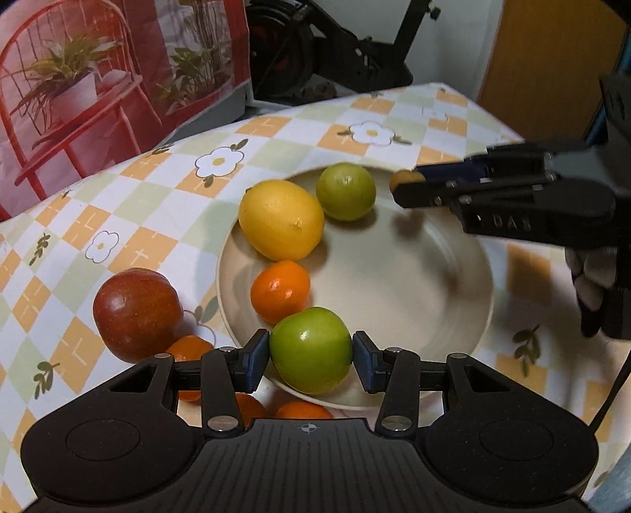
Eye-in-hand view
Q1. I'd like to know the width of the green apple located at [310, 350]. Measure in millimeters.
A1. 41 mm.

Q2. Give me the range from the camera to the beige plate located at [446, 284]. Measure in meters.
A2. 0.209 m.

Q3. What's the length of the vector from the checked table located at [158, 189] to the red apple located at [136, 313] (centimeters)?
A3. 18.5 cm.

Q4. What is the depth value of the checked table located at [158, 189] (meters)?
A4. 0.284 m.

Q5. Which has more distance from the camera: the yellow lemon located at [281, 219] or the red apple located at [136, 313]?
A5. The yellow lemon.

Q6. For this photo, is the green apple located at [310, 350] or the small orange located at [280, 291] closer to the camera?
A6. The green apple.

